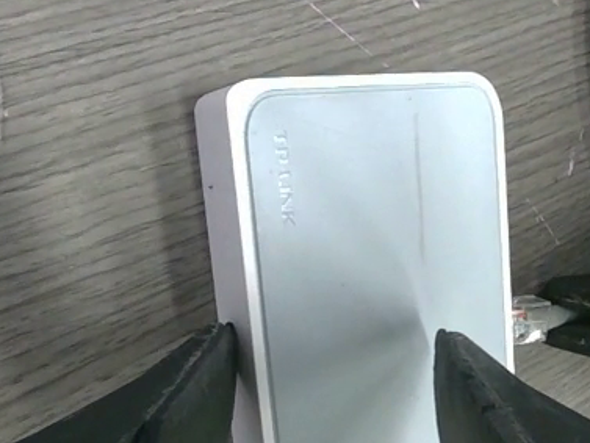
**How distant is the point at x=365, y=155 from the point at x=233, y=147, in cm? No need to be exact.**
3cm.

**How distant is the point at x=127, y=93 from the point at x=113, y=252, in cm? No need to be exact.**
3cm.

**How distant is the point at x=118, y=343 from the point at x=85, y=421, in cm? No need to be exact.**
6cm.

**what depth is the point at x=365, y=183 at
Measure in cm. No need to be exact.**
14cm.

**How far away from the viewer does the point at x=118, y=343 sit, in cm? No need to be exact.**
15cm.

